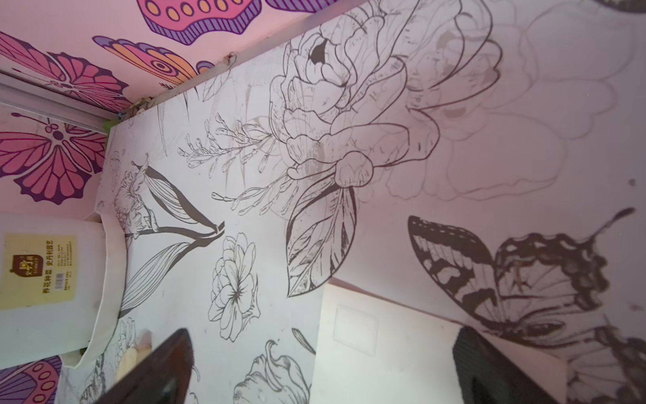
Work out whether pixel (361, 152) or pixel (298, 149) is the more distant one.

Pixel (298, 149) is deeper.

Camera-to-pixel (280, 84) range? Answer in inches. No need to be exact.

Depth: 7 inches.

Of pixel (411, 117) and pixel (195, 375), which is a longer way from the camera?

Pixel (195, 375) is farther.

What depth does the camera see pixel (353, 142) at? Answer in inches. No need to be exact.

It's roughly 6 inches from the lens.

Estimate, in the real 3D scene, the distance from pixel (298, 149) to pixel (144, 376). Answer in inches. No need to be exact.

About 5 inches apart.

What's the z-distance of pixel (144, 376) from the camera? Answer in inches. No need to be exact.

3 inches or so.

